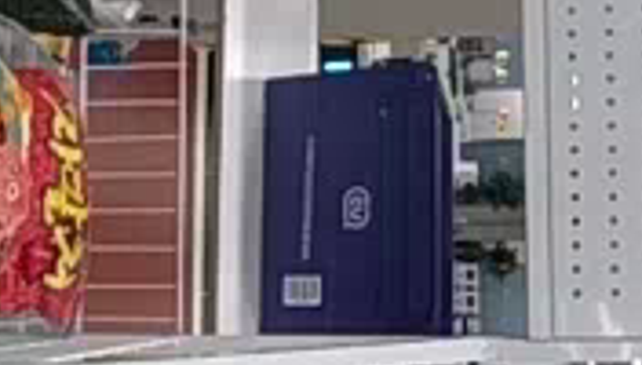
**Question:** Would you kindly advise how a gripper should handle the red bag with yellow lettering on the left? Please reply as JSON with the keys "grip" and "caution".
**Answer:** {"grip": "gentle pinch on a loose edge of the bag", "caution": "avoid squeezing hard, as the bag could tear or its contents could be crushed"}

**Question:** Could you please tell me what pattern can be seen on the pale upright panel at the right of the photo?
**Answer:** It has vertical rows of small dark holes.

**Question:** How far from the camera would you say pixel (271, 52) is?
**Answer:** Approximately 1.58 m.

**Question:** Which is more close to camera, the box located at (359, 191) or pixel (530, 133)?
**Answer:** Pixel (530, 133) sits closer.

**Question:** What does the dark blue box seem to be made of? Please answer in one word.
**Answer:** Cardboard

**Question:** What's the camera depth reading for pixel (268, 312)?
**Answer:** About 1.43 m.

